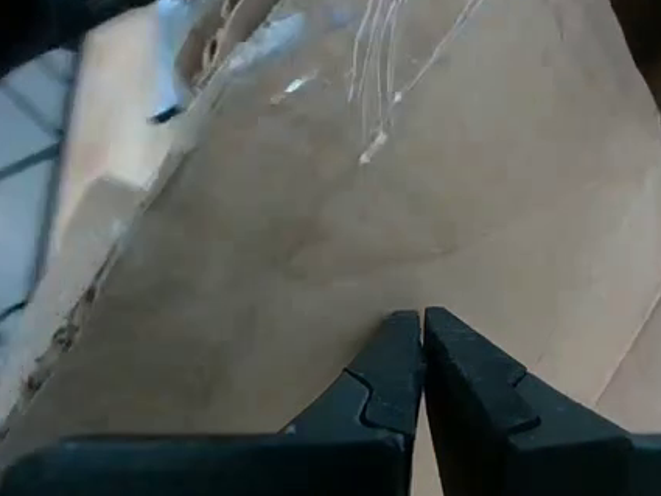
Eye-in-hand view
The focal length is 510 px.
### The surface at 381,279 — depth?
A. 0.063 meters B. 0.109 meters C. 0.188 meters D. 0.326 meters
B. 0.109 meters

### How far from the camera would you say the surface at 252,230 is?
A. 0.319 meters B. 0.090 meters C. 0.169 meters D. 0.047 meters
B. 0.090 meters

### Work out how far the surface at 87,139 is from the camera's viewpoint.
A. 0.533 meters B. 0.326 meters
A. 0.533 meters

